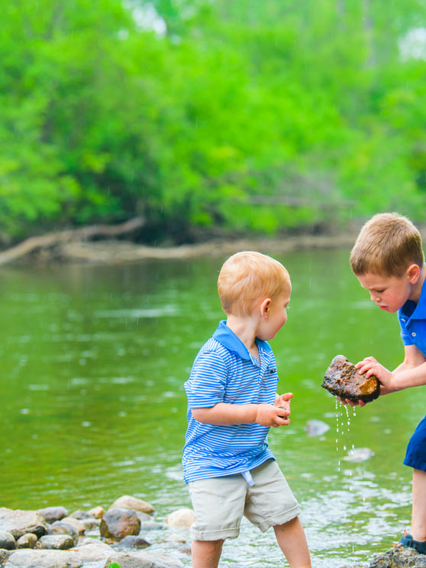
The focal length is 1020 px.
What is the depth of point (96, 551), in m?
4.86
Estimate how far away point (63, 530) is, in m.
5.19
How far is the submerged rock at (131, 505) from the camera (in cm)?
559.8
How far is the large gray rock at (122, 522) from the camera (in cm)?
519.9
